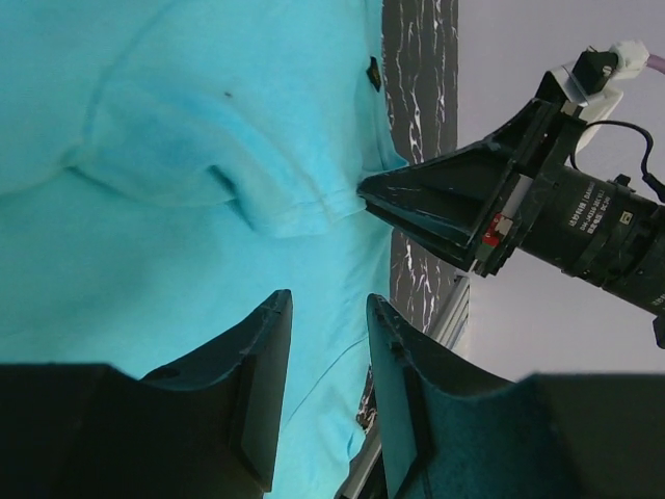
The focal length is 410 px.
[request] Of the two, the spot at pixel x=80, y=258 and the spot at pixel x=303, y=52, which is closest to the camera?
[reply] spot at pixel x=80, y=258
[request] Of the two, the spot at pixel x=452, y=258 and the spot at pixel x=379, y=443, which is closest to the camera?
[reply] spot at pixel x=452, y=258
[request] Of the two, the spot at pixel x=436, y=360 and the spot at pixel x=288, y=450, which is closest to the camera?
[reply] spot at pixel x=436, y=360
